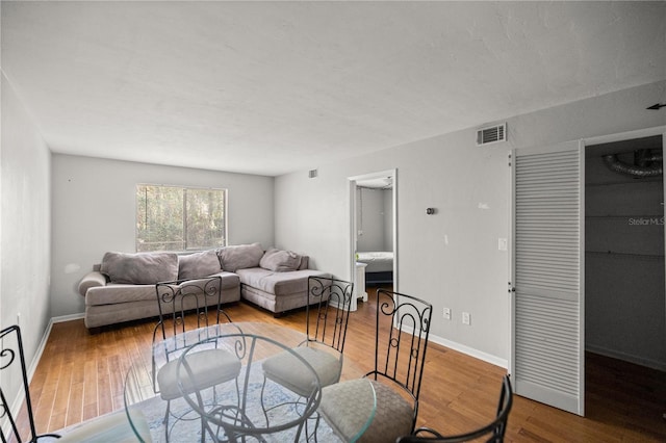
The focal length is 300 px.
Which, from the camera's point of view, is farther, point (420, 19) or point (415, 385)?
point (415, 385)

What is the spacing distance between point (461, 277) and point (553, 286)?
0.96 metres

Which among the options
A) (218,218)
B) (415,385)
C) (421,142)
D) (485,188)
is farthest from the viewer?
(218,218)

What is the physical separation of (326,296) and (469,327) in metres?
2.34

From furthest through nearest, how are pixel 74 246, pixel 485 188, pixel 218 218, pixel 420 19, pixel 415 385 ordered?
1. pixel 218 218
2. pixel 74 246
3. pixel 485 188
4. pixel 415 385
5. pixel 420 19

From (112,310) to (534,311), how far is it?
4.66m

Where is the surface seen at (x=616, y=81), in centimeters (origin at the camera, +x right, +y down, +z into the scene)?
(201, -99, 212)

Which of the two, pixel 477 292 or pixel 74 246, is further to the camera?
pixel 74 246

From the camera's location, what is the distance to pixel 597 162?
318 cm

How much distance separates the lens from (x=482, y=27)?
1.54m

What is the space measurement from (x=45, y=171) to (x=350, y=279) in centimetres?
415

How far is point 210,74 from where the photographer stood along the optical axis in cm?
200

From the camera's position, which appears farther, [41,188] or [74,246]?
[74,246]

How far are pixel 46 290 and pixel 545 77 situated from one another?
5578 mm

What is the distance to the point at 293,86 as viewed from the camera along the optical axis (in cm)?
221

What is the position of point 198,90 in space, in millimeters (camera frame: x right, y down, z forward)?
(-1012, -981, 2250)

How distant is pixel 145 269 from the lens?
171 inches

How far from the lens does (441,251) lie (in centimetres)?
340

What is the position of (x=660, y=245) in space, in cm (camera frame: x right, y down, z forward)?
(305, 23, 279)

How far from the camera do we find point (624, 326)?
9.75 ft

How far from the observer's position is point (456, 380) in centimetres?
266

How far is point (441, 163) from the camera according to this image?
134 inches

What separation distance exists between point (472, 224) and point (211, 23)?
9.28ft
